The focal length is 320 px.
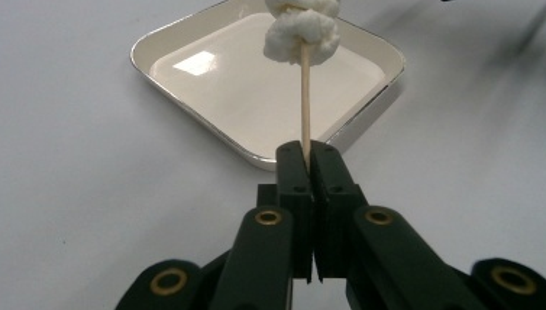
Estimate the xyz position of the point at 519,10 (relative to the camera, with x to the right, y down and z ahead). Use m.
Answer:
(0.254, -0.149, 0.321)

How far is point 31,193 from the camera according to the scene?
0.16 m

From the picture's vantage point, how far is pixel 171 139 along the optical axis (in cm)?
18.5

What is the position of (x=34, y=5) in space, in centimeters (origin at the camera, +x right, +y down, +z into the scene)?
(-20.9, -13.1, 26.9)

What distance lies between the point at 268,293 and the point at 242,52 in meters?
0.22

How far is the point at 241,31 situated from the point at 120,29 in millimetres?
98

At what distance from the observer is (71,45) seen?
0.776 ft

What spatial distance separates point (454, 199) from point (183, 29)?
214 mm

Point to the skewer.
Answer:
(306, 96)

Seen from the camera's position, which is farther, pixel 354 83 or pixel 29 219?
pixel 354 83

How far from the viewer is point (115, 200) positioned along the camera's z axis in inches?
6.24

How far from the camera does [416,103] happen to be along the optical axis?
0.22 metres

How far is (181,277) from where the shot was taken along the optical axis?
0.06 metres

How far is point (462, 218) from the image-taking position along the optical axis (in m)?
0.17

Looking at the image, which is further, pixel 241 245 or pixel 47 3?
pixel 47 3

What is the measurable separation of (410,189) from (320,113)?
0.233 ft

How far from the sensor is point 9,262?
13.7 cm

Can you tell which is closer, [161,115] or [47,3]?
[161,115]
